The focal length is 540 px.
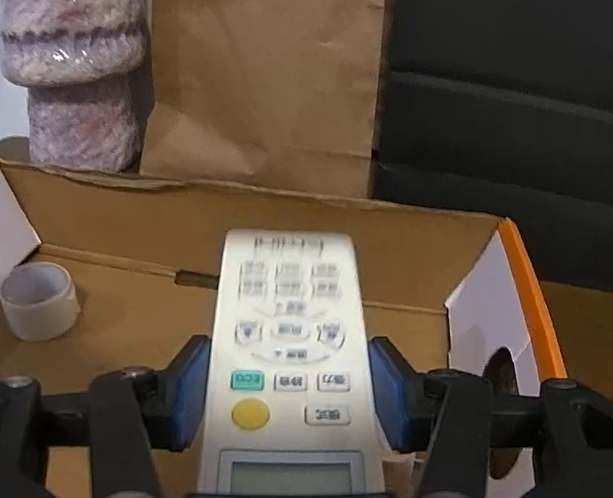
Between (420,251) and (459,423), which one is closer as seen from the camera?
(459,423)

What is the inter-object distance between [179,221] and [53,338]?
0.101 meters

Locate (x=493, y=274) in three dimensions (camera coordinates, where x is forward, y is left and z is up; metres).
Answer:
(0.265, -0.096, -0.014)

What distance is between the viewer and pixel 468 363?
256 millimetres

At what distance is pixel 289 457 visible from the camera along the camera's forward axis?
11.3 cm

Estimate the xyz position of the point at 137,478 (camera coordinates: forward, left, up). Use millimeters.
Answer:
(63, 21, -30)

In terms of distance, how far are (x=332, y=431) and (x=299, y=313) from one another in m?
0.037

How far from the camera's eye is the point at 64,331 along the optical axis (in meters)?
0.279

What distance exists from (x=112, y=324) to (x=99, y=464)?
24.0 cm

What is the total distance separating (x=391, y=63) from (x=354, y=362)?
0.241m

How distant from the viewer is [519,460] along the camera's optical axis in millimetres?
171

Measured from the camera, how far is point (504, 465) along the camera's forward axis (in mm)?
178

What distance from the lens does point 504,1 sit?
284mm

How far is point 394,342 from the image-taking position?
294 millimetres

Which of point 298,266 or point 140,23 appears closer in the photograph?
point 298,266

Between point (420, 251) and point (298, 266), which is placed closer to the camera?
point (298, 266)

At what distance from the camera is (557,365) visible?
0.180m

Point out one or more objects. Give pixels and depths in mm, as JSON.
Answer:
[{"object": "white remote control", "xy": [287, 349], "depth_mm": 135}]
